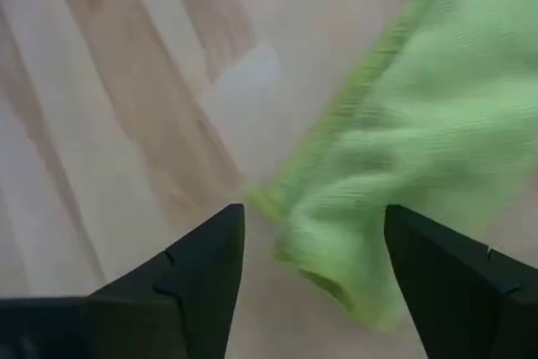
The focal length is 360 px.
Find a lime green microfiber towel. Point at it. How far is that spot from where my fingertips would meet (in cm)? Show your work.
Where the fingertips would meet: pixel (327, 222), depth: about 10.9 cm
Lime green microfiber towel: pixel (489, 63), depth: about 12.4 cm
Forward = object depth - fingertip depth = 12.4 - 10.9 = 1.5 cm
Right of the fingertips: about 5.8 cm
Down from the fingertips: about -5.2 cm
Straight-line distance = sqrt(forward^2 + right^2 + down^2) = sqrt(1.5^2 + 5.8^2 + (-5.2)^2) = 7.9 cm
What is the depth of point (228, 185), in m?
0.165
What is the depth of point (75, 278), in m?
0.189
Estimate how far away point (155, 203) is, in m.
0.178
